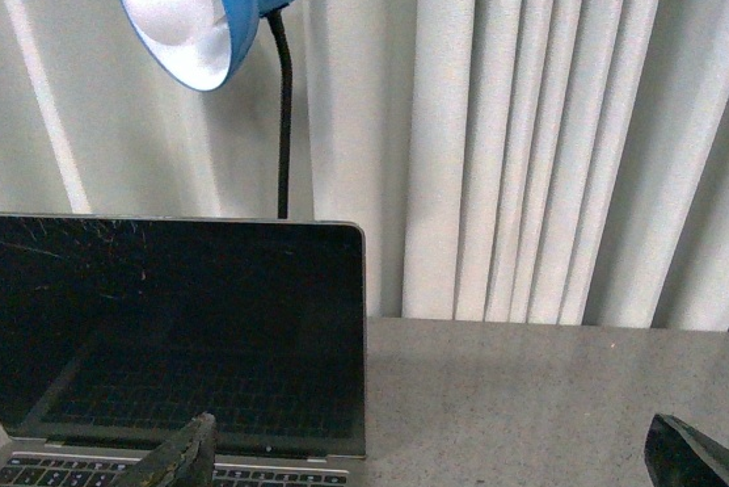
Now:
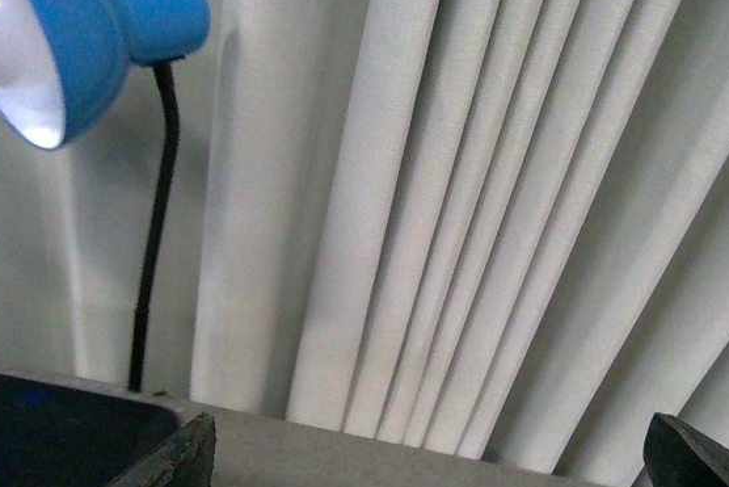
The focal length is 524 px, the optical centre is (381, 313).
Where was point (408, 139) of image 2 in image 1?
[474, 35]
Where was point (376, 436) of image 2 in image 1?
[485, 318]
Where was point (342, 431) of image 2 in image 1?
[455, 312]
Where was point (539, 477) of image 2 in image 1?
[638, 330]
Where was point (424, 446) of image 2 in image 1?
[529, 314]
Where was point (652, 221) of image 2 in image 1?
[706, 58]
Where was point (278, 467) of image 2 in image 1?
[408, 348]
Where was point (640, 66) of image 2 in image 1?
out of view
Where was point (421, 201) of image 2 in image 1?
[493, 87]
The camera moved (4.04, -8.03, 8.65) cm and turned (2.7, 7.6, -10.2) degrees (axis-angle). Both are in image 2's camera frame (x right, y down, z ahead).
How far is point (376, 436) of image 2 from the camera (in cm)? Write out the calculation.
In image 1: (485, 318)
Lens distortion: small
With the camera's turn undone = (485, 318) rotated by (-2.7, -7.6, 10.2) degrees = (410, 354)
Disparity in y = 354 - 436 = -82 px
Pixels from centre = 354 - 313 = 41 px
Depth = (focal length * move down - pixels from centre * move ahead) / disparity = (524 * (-8.03) - 41 * 8.65) / (-82) = (-4207.72 - 354.65) / (-82) = -4562.37 / (-82) = 55.6 cm
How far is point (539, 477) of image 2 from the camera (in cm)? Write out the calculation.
In image 1: (638, 330)
Lens distortion: small
With the camera's turn undone = (638, 330) rotated by (-2.7, -7.6, 10.2) degrees = (549, 390)
Disparity in y = 390 - 477 = -87 px
Pixels from centre = 390 - 313 = 77 px
Depth = (focal length * move down - pixels from centre * move ahead) / disparity = (524 * (-8.03) - 77 * 8.65) / (-87) = (-4207.72 - 666.05) / (-87) = -4873.77 / (-87) = 56.0 cm
